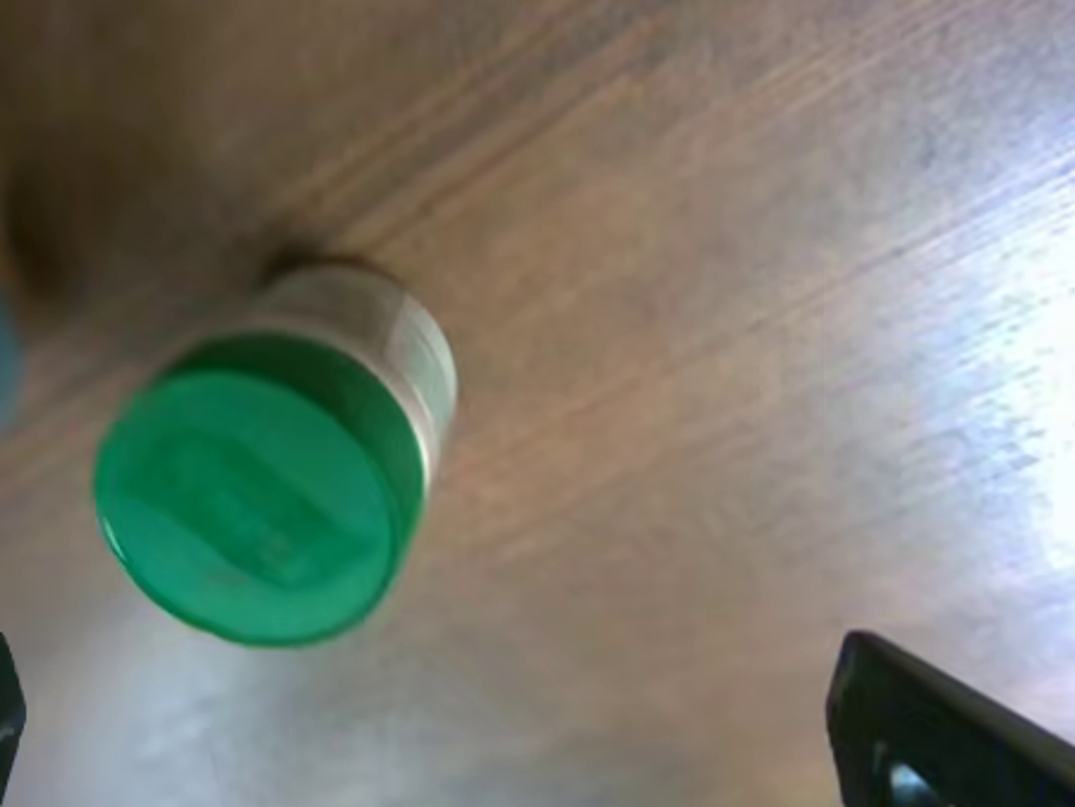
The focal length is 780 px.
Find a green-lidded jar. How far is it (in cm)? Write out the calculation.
Location: (274, 448)
Endpoints: (187, 352), (398, 564)
Size in pixels = sqrt((398 - 187)^2 + (564 - 352)^2) = 299 px
Actual size ≈ 6.0 cm
Depth = focal length * actual size / size in pixels = 780 * 6.0 / 299 = 15.7 cm
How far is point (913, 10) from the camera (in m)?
0.17
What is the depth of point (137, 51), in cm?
20.6
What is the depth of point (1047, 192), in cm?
18.5
